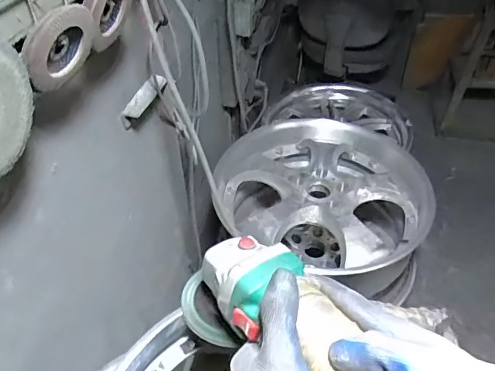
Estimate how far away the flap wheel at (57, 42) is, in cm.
47.2
